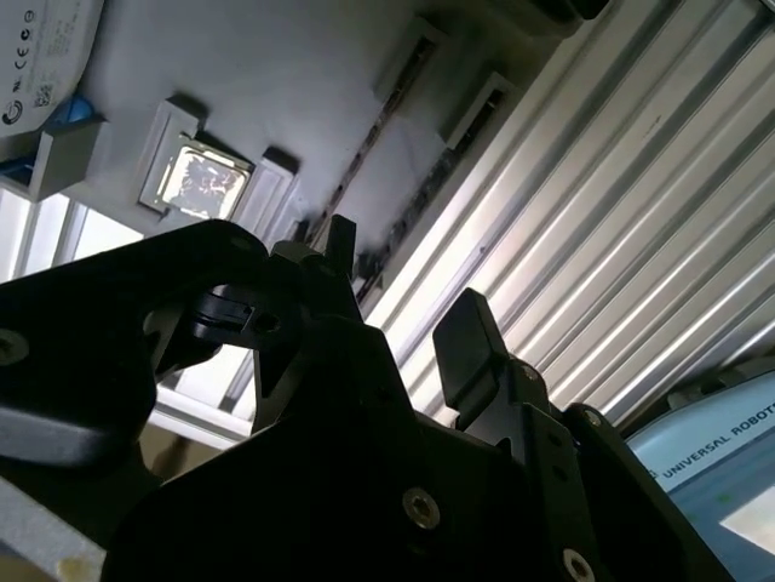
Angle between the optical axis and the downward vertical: 31 deg
